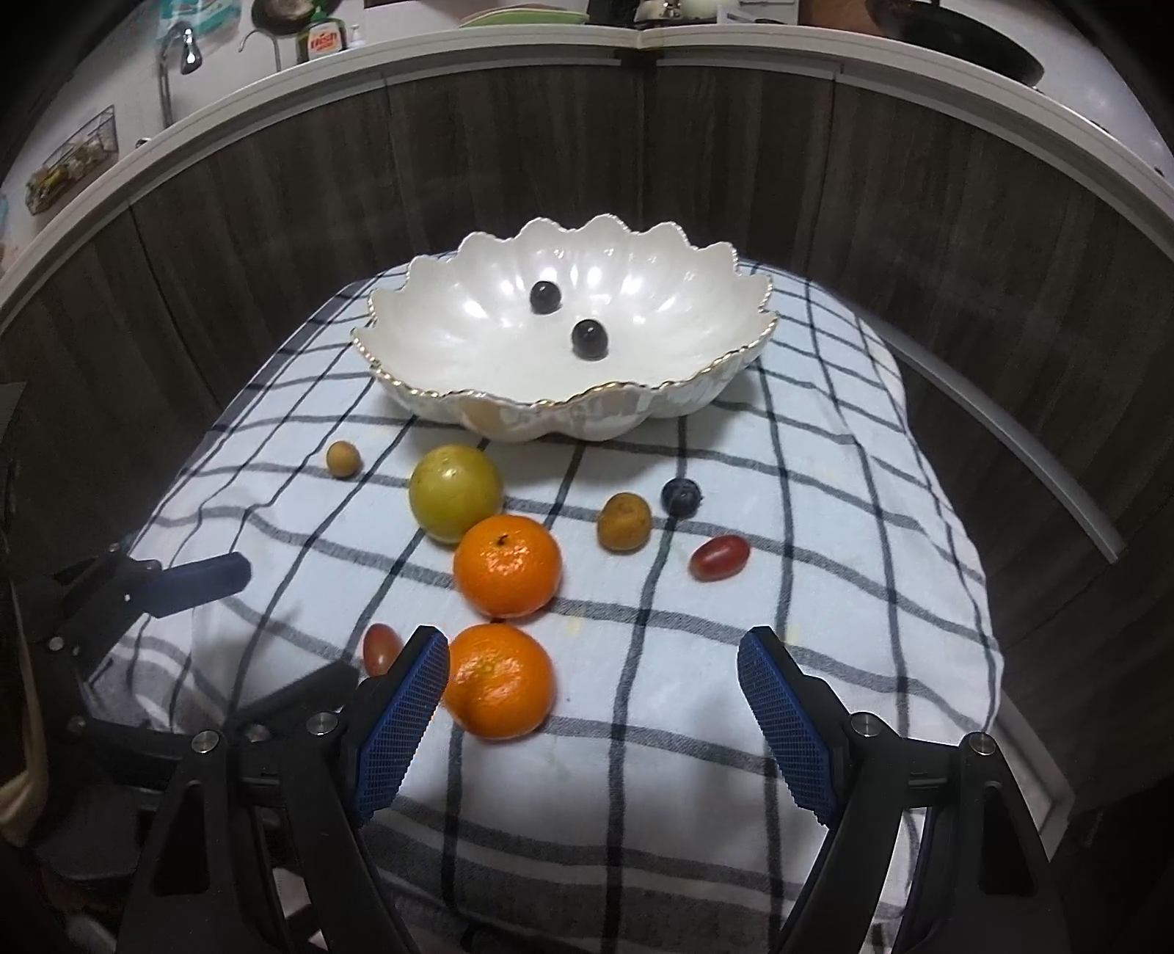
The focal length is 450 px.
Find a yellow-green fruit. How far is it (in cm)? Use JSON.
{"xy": [454, 488], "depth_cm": 19.9}
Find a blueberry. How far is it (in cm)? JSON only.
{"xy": [679, 494], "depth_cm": 22.5}
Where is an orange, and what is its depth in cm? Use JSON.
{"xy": [499, 693], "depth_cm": 14.3}
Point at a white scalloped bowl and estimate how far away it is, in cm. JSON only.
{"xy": [458, 346], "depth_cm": 33.1}
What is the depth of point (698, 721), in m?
0.162
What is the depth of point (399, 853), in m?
0.125
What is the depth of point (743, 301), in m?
0.287
